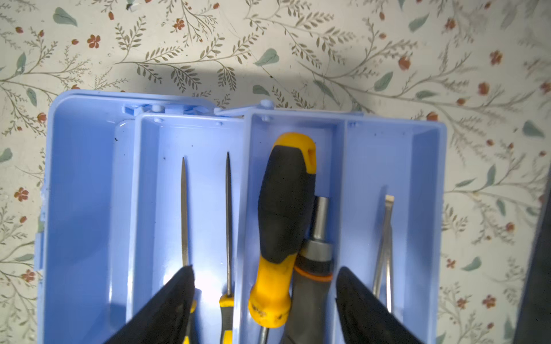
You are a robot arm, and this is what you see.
**Question:** How much farther from the viewer is pixel (291, 34) than pixel (391, 141) (centimeters)? Tell me briefly.
**Answer:** My estimate is 10.7 cm.

**Question:** From the camera's point of view, which is nearer: pixel (486, 79) or pixel (369, 209)? Tell me briefly.
**Answer:** Should be pixel (369, 209).

**Question:** Say whether pixel (65, 302) sits closer to the lens than pixel (316, 223) does. Write 1 for yes and 0 for no.
**Answer:** 0

**Question:** i need the depth for pixel (366, 30)
Use centimeters. Tell me briefly.
**Answer:** I'd say 24.4 cm.

**Question:** Pixel (391, 141) from pixel (369, 209), distance (centimeters)? Tell me briefly.
**Answer:** My estimate is 4.8 cm.

